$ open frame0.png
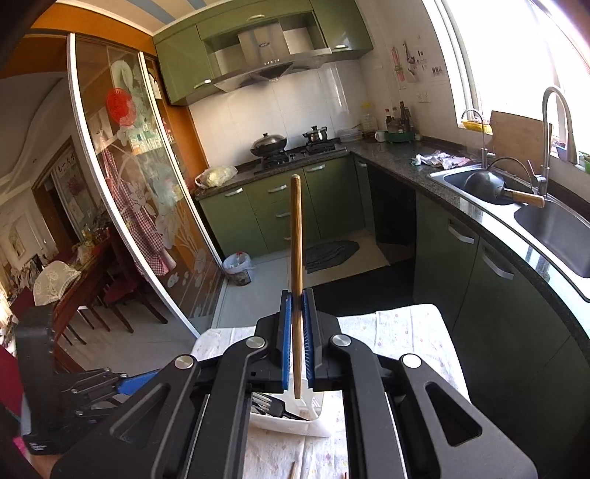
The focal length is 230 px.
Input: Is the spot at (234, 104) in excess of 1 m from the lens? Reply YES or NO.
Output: YES.
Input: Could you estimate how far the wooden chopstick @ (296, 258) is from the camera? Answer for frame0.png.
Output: Roughly 0.13 m.
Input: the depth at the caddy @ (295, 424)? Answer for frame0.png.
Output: 0.20 m.
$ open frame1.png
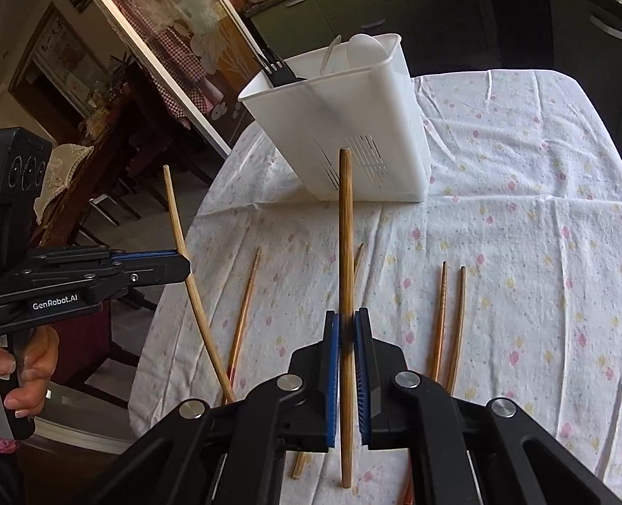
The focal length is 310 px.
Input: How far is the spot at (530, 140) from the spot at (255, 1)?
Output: 1.84 m or so.
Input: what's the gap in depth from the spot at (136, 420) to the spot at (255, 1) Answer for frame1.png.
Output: Around 1.04 m deeper.
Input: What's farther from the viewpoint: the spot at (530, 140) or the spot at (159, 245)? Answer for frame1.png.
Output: the spot at (159, 245)
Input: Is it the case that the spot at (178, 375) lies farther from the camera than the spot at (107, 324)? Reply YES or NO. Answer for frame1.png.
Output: NO.
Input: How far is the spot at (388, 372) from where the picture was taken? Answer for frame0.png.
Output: 0.07 m or so.
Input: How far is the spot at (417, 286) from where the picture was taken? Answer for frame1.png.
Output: 0.26 m or so.
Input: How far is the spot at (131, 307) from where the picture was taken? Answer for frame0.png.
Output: Depth: 2.02 m.
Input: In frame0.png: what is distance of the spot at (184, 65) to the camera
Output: Approximately 1.27 m.
